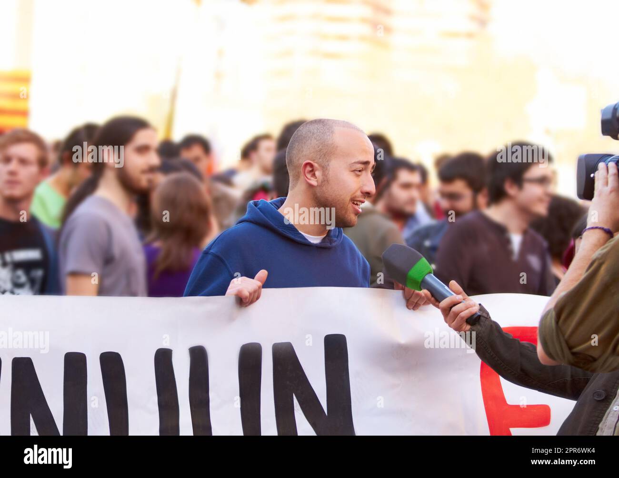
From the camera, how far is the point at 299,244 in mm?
3404

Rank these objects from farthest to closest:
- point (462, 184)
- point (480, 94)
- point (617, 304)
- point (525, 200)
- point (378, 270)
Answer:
point (480, 94) → point (462, 184) → point (525, 200) → point (378, 270) → point (617, 304)

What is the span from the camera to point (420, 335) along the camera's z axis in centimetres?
349

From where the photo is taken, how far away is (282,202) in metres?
3.62

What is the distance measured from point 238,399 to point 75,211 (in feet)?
8.43

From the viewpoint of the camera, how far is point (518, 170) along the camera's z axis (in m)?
5.98

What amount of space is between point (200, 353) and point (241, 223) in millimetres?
523

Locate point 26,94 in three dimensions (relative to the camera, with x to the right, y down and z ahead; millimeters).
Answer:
(-4043, -2064, 12789)

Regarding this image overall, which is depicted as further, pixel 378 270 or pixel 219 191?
pixel 219 191

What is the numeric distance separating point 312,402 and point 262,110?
38.3 meters

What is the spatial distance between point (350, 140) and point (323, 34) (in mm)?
43105

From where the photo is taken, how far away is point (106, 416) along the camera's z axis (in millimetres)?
3270

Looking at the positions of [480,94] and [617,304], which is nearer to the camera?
[617,304]

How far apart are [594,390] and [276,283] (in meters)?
1.20

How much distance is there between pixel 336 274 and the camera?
3.49 meters

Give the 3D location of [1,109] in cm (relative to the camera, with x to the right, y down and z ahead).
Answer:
(-426, -179, 1238)

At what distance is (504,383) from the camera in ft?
11.5

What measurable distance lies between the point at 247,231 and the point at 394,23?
151 feet

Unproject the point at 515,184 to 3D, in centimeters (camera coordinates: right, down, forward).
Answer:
(138, -37, 598)

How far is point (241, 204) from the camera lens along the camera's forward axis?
662 centimetres

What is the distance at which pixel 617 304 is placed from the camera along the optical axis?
2.38 metres
